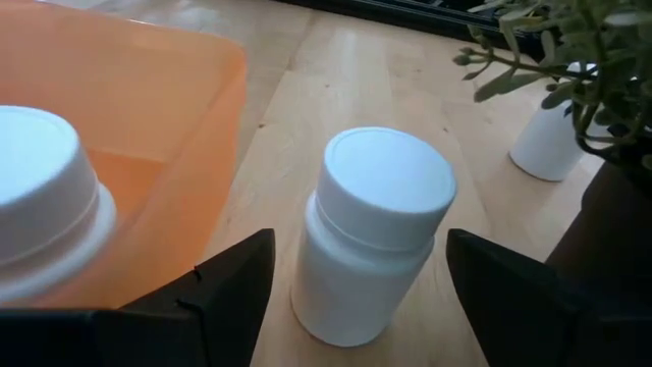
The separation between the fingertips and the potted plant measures 7.3 centimeters.
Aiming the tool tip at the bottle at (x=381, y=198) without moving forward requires 0.2 centimeters to the right and 2.5 centimeters up.
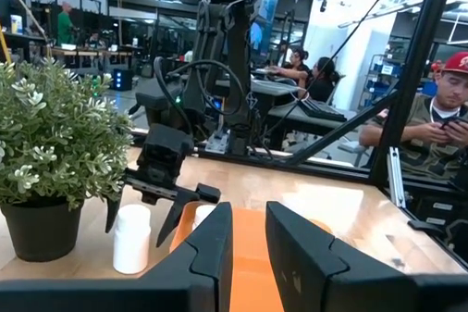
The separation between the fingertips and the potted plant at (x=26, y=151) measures 22.2 centimeters.
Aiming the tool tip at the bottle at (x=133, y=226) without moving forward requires 10.1 centimeters to the left and 11.9 centimeters down.
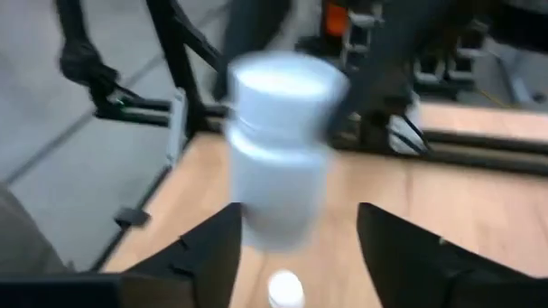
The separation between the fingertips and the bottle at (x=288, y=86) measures 4.7 centimeters.
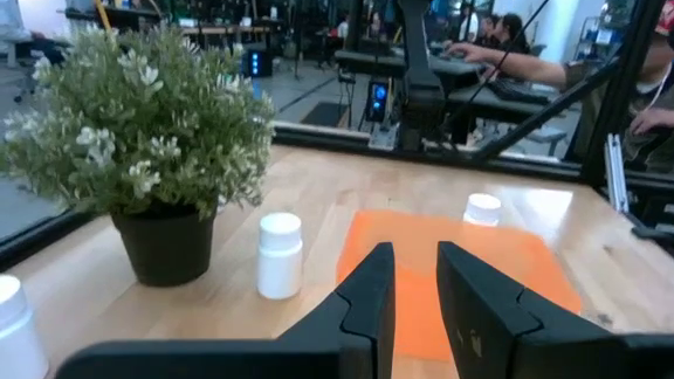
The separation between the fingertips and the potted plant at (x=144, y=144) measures 21.9 centimeters.
